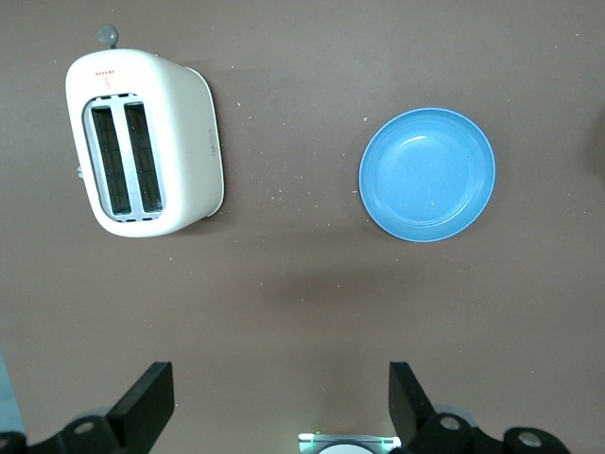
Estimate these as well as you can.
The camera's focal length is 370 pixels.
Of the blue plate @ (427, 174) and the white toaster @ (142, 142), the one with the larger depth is the blue plate.
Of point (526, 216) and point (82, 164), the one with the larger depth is point (526, 216).
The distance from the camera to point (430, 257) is 59.6 cm.
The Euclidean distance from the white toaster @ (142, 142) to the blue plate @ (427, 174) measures 40.4 cm.
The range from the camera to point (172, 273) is 64.8 cm.
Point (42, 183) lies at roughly 63.0 cm from the camera.
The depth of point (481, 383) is 64.2 cm.
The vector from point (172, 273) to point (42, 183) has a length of 27.3 cm.
